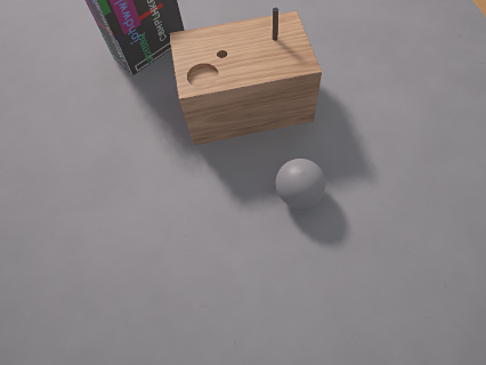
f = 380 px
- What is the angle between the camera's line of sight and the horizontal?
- ~64 deg
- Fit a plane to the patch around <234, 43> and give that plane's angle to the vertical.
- ~90 deg
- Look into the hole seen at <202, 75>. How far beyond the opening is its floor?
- ~0.5 cm
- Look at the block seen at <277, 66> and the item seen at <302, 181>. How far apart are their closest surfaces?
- ~4.8 cm
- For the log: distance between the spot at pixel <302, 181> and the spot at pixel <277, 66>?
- ~9.4 cm
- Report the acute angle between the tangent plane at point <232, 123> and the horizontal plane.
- ~90 deg
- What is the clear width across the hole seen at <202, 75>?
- ~2.5 cm
